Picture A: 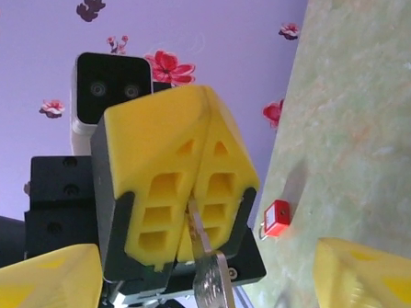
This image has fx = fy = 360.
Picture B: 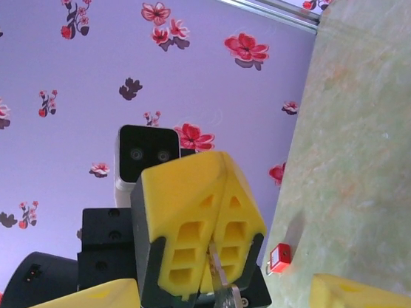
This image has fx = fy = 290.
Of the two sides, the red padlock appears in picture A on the right.
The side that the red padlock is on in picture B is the right.
